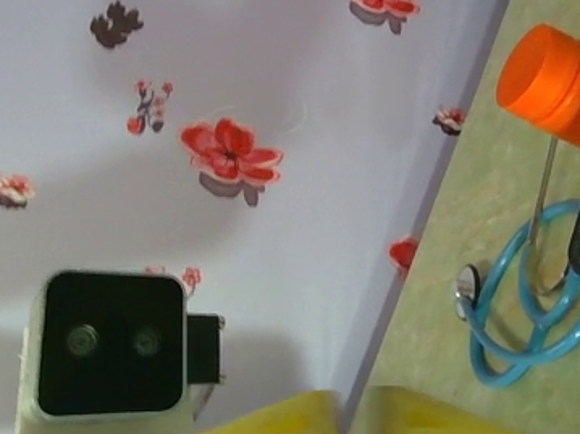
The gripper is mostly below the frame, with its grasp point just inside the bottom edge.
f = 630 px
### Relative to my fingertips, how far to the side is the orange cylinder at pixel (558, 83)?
Right by 0.108 m.

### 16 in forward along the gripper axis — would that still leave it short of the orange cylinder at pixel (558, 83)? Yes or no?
No.

